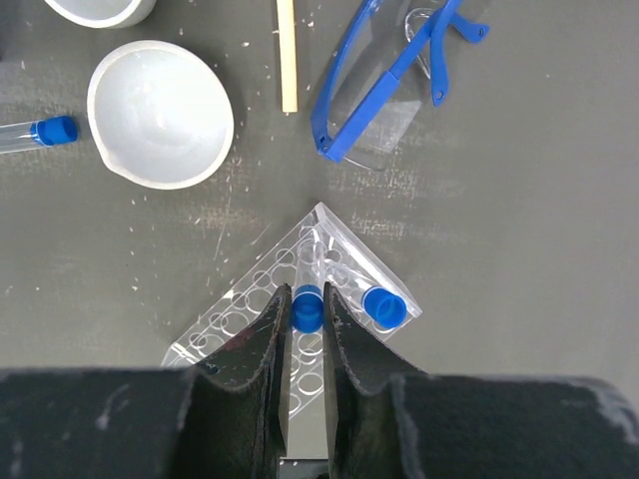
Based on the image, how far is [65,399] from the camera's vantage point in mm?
32

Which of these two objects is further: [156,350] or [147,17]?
[156,350]

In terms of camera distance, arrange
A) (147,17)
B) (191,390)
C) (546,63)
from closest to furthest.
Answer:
(191,390)
(147,17)
(546,63)

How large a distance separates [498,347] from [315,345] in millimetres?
126

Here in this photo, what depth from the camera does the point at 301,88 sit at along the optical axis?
0.20 metres

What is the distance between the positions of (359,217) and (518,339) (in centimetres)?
14.3

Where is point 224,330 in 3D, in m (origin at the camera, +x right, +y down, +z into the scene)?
(-0.060, 0.055, 0.245)

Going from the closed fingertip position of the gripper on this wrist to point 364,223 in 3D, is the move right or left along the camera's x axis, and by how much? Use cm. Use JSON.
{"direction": "right", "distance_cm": 3.0}

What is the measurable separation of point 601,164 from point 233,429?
10.16 inches

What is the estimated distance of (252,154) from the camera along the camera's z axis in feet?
0.69

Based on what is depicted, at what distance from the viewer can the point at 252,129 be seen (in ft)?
0.67

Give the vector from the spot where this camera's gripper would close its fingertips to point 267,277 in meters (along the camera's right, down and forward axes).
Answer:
(-0.028, 0.001, 0.085)

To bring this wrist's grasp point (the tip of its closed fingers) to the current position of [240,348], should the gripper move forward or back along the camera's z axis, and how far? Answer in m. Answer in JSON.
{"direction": "back", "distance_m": 0.062}

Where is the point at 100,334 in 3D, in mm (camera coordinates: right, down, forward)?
(-135, 57, 239)

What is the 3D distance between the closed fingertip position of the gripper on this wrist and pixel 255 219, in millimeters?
86

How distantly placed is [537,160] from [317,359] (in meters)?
0.18

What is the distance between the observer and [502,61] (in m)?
0.20

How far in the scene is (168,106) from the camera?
18.5 centimetres

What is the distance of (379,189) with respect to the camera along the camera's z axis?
8.71 inches

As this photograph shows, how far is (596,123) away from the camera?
0.22 meters

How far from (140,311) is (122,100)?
123 mm

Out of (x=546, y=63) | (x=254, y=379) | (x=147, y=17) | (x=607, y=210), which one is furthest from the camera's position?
(x=607, y=210)

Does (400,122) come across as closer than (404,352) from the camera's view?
Yes

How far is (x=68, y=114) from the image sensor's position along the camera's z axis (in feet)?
0.64

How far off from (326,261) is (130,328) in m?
0.13

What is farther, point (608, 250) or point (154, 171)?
point (608, 250)

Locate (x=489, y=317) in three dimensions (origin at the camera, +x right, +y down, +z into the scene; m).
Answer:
(0.112, 0.049, 0.256)
